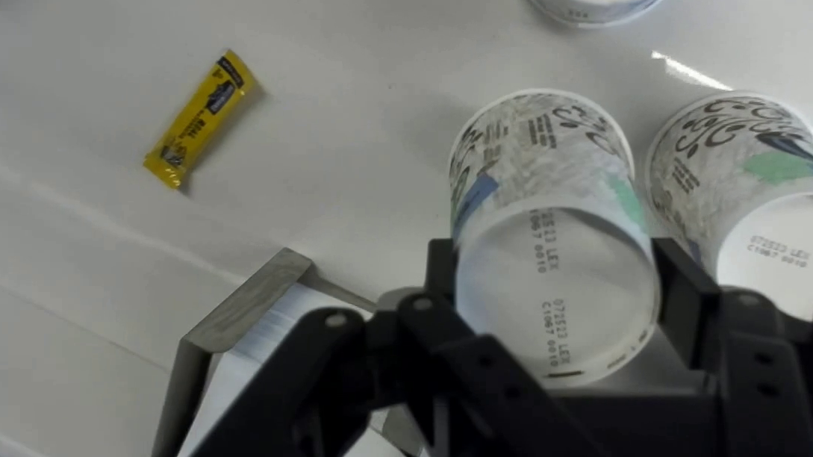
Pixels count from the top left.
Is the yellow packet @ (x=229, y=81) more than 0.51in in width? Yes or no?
yes
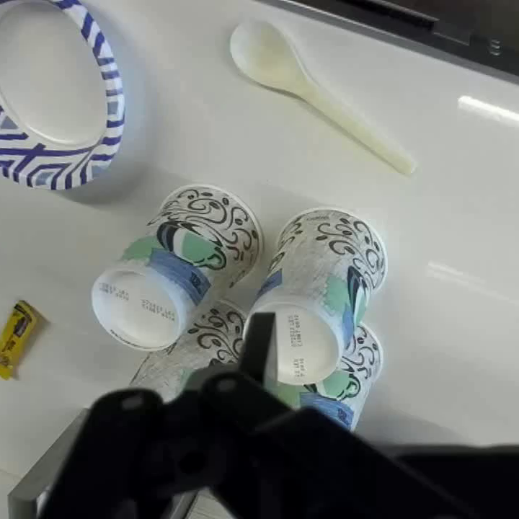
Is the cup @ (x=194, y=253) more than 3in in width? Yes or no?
no
